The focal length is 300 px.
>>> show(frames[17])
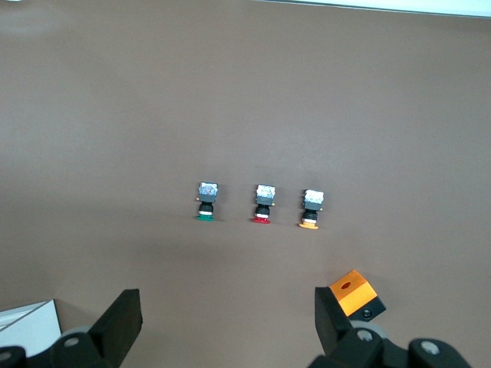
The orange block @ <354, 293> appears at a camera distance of 21.4 in.
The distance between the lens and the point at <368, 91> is 23.7 in.
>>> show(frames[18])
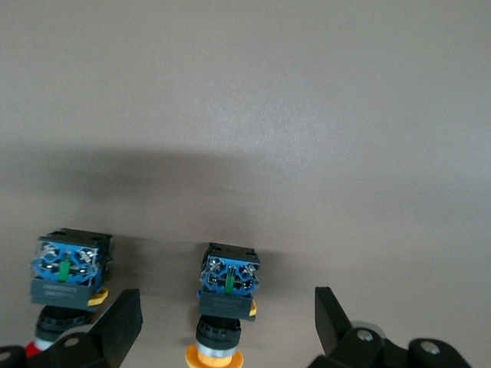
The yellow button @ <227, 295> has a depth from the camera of 7.2 in.
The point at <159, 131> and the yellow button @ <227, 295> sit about 4.4 in from each other.
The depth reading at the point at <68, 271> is 6.8 in.
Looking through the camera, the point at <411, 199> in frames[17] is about 24.0 in away.
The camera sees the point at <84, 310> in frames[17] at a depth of 25.1 in.
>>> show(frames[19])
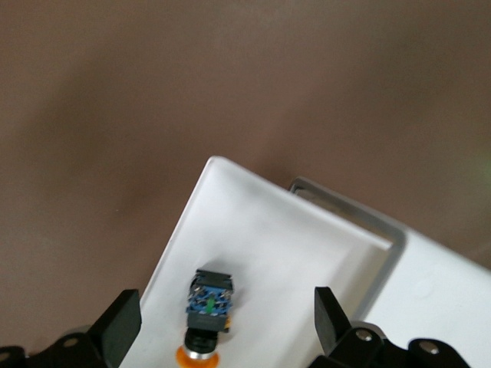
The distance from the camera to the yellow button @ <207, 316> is 9.9 in.
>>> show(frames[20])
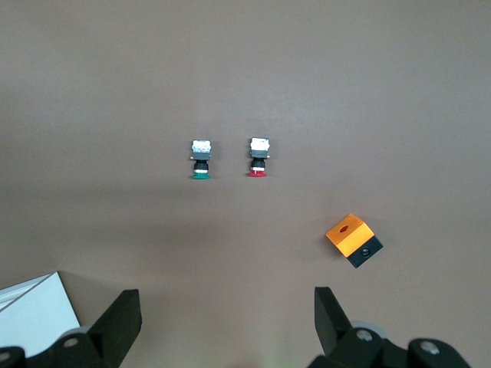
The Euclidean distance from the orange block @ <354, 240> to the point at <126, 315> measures 20.1 in.
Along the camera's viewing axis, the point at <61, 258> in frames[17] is 25.0 in out.
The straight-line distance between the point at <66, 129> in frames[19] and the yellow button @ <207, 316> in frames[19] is 13.6 in.
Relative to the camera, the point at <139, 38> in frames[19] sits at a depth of 16.3 in.
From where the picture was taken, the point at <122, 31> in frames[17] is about 24.1 in away.
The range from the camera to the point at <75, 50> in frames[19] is 16.0 in.
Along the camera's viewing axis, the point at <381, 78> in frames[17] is 23.7 in out.
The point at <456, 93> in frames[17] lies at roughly 23.5 in from the camera.
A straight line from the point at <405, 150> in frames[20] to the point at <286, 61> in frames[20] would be 12.2 in long.
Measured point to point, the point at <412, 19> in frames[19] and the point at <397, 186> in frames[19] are 10.4 in apart.
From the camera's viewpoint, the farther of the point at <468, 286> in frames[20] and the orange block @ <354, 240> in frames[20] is the point at <468, 286> in frames[20].
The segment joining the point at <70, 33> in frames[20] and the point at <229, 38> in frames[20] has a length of 12.1 in.
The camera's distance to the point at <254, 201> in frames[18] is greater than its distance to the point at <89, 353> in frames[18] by 4.3 in.
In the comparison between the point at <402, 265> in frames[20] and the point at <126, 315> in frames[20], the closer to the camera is the point at <126, 315> in frames[20].
